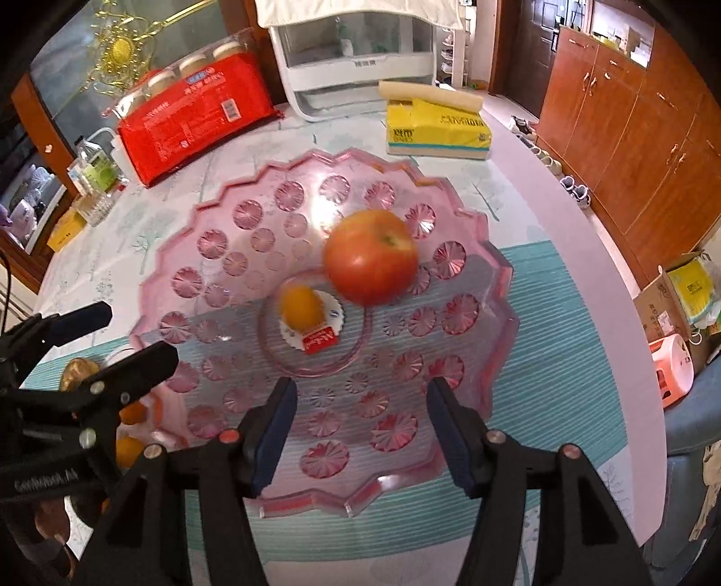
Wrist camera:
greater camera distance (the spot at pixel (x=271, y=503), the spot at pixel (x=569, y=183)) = the spot at pixel (x=569, y=183)
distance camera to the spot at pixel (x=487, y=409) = 4.7 inches
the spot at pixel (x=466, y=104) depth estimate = 10.3 inches
